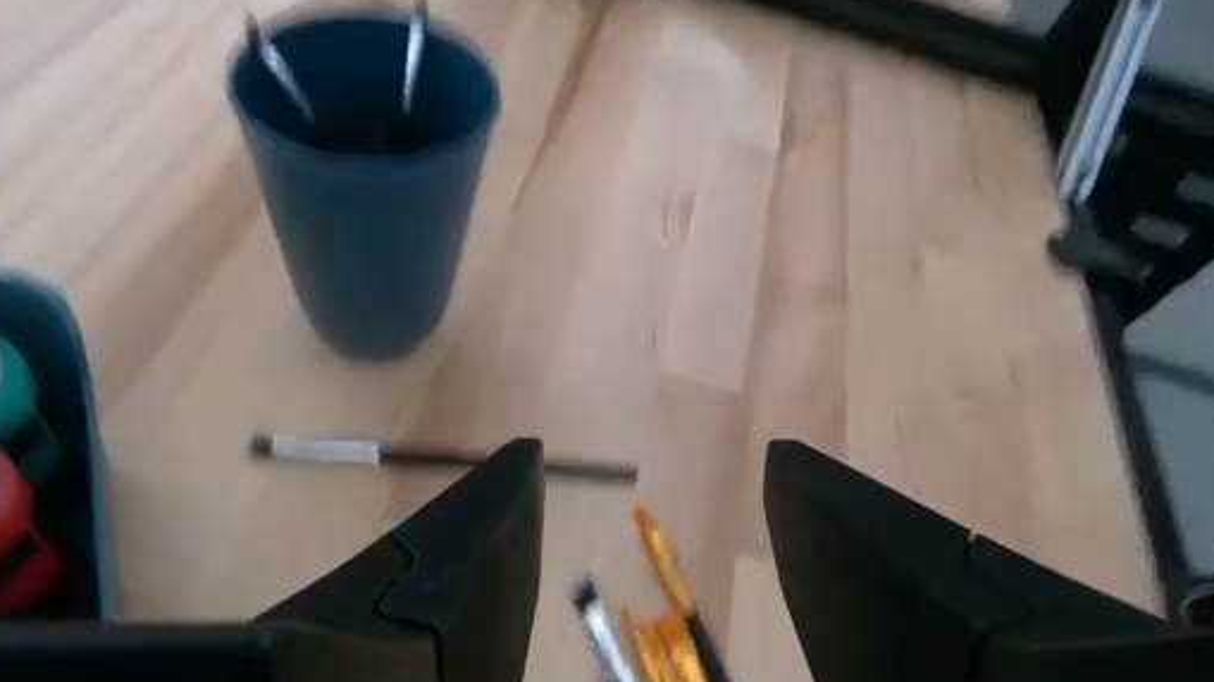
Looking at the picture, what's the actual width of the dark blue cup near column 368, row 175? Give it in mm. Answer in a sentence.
The width across the dark blue cup near column 368, row 175 works out to 80 mm.
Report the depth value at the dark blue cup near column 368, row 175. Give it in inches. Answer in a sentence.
In camera coordinates, the dark blue cup near column 368, row 175 has a depth of 9.7 in.
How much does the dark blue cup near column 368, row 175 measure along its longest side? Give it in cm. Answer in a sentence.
The overall length of the dark blue cup near column 368, row 175 works out to 12.2 cm.
